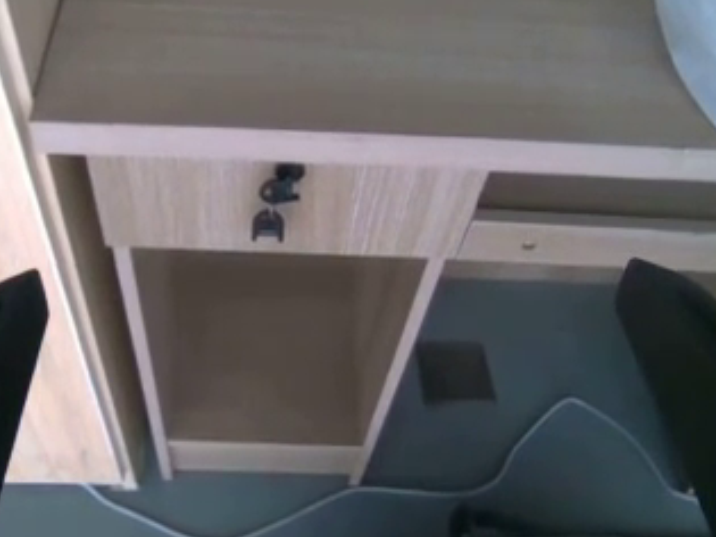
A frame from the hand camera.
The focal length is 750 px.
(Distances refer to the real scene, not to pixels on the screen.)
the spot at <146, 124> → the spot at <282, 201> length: 11.2 cm
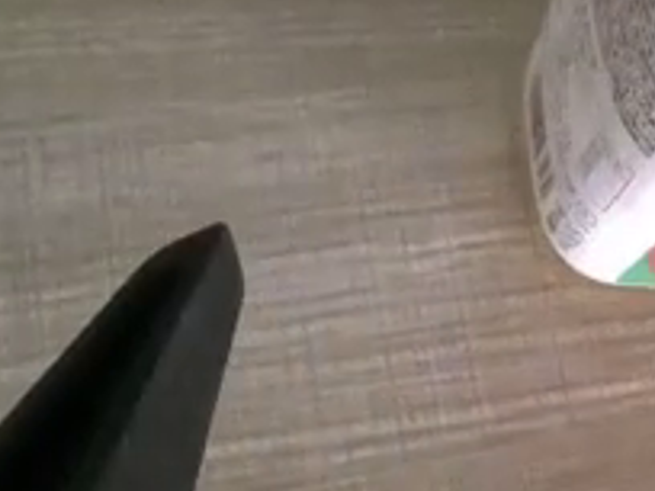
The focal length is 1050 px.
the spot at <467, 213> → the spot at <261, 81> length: 5.3 cm
